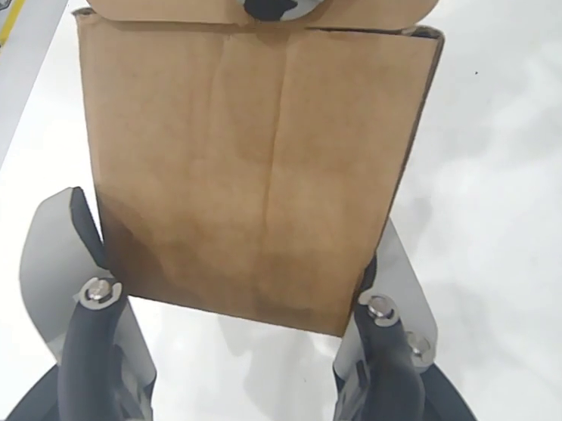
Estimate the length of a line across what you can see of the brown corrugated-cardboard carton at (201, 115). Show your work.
Real size ≈ 8.6 cm
Endpoints: (85, 112), (417, 122)
Size in pixels = sqrt((417 - 85)^2 + (122 - 112)^2) = 332 px
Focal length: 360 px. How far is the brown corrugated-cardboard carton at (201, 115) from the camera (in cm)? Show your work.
Depth = focal length * real size / size in pixels = 360 * 8.6 / 332 = 9.3 cm
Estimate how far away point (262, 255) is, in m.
0.107
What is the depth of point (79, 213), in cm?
10.9
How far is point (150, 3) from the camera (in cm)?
8.4
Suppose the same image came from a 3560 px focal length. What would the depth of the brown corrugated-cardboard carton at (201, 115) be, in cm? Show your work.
Depth = focal length * real size / size in pixels = 3560 * 8.6 / 332 = 92.2 cm
